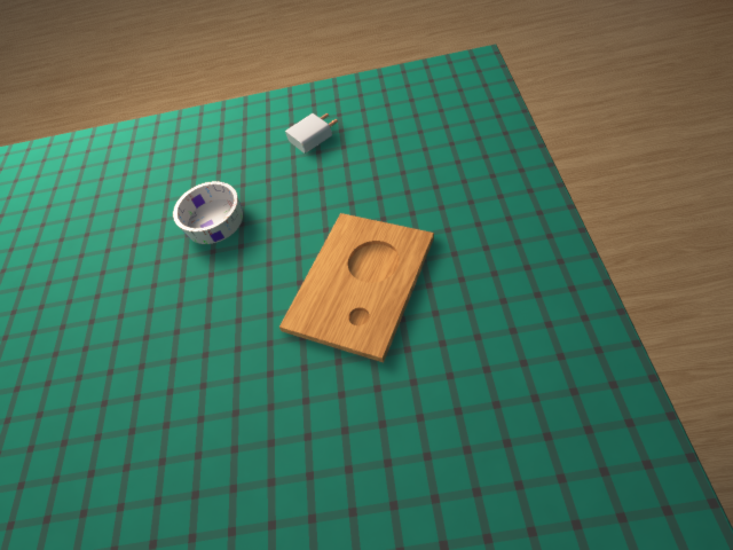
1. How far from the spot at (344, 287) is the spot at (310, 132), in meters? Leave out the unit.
0.24
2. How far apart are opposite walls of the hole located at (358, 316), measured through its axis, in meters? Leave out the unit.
0.02
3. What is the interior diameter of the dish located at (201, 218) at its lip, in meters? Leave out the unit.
0.07
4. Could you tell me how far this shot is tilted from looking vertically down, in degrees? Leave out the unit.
36
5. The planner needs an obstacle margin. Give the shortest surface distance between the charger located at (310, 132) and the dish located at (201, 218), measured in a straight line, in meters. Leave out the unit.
0.10
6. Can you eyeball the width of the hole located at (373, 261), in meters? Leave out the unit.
0.05
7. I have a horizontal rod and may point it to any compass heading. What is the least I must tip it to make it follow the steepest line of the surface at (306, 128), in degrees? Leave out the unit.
0
